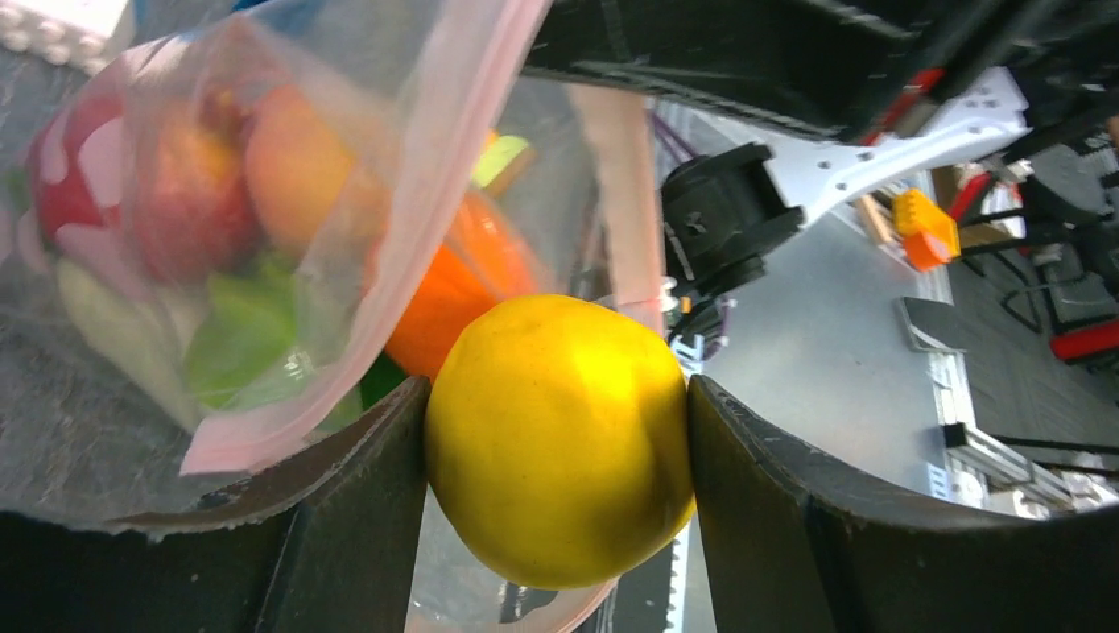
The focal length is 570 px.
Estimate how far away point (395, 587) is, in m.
0.107
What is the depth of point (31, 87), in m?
0.293
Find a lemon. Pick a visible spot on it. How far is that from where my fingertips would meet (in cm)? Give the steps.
Where the fingertips would meet: at (561, 389), depth ≈ 14.9 cm
Lemon: at (557, 416), depth ≈ 11.8 cm
Ahead = object depth - fingertip depth = 11.8 - 14.9 = -3.1 cm
Right of the fingertips ≈ 0.0 cm
Down from the fingertips ≈ 0.2 cm
Straight-line distance = √(ahead² + right² + down²) = √((-3.1)² + 0.0² + 0.2²) = 3.1 cm
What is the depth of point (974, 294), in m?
2.935
